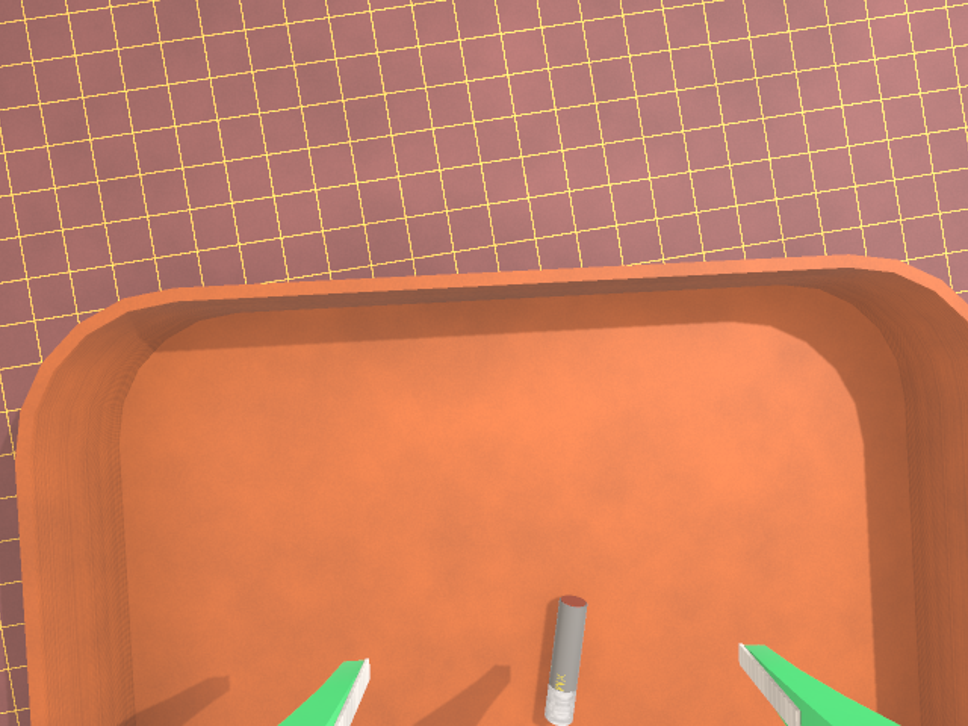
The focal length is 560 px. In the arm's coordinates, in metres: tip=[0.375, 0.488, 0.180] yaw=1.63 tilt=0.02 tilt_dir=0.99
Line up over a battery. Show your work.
Battery: pixel (566, 660)
Going straight down, the gripper lands at: (530, 543)
Error right in the picture ≈ 0.011 m
Error up in the picture ≈ -0.040 m
Picture right, in the arm's axes = (cos(yaw), sin(yaw)) = (cos(1.63), sin(1.63)) = (-0.059, 0.998)
Picture up, in the arm's axes = (-sin(yaw), cos(yaw)) = (-0.998, -0.059)
Move = error right × picture right + error up × picture up = 0.011 × (-0.059, 0.998) + (-0.040) × (-0.998, -0.059) = (0.039, 0.013) m
Target = tip + move = (0.375, 0.488) + (0.039, 0.013) = (0.414, 0.501) m
Length of the move = √(0.039² + 0.013²) = 0.041 m
Already lined up (within 0.02 m)? 0.041 ≥ 0.02, so no
